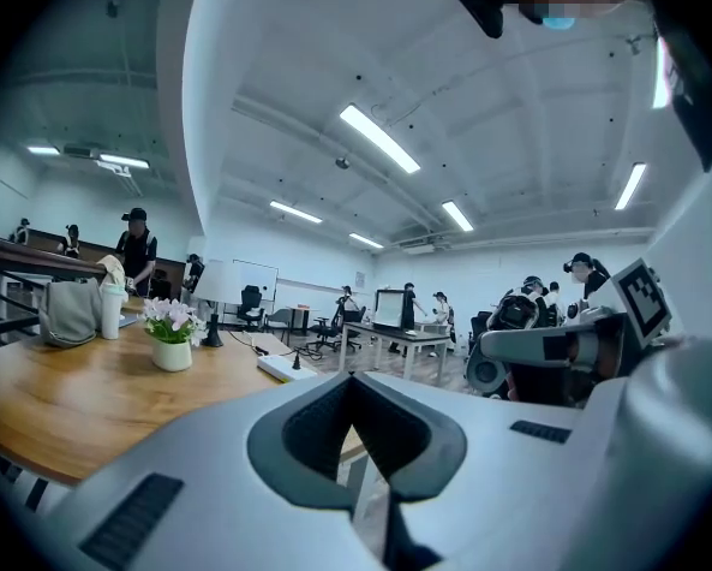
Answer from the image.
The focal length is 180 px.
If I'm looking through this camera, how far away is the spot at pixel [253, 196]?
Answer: 3749 mm.
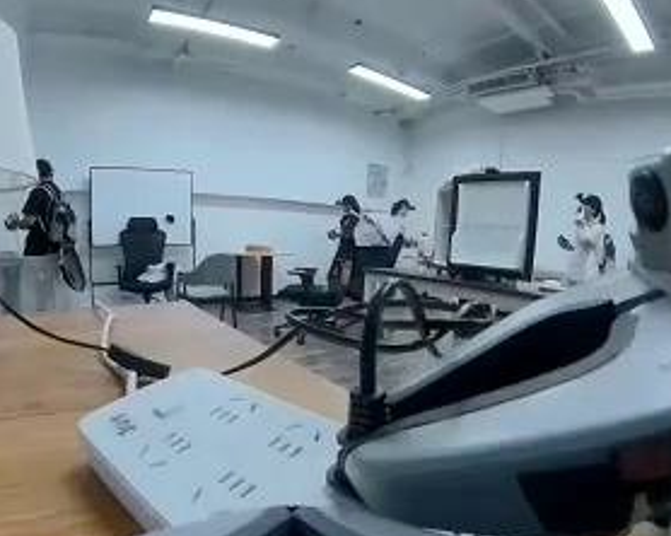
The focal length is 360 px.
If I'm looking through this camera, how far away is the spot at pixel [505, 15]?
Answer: 3233 mm.
